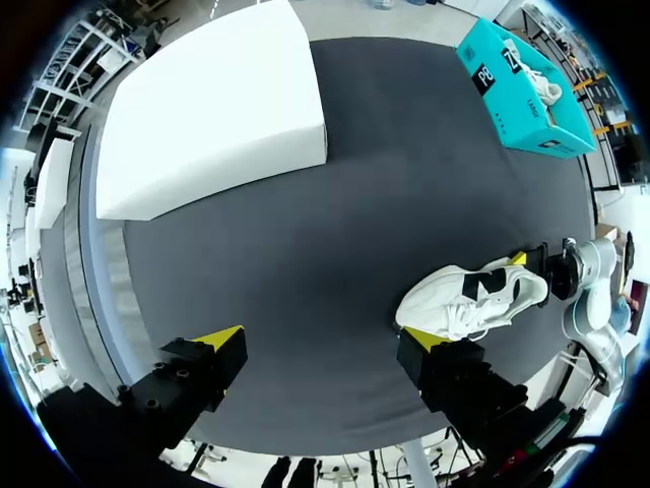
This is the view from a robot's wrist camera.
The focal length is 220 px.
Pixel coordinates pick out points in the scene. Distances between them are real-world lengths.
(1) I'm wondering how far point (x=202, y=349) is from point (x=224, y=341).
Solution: 1.3cm
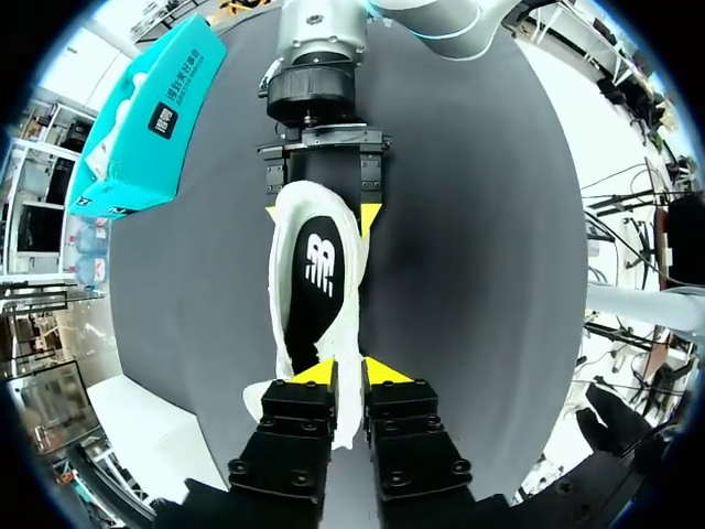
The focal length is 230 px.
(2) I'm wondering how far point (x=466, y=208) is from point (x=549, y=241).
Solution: 14.2cm
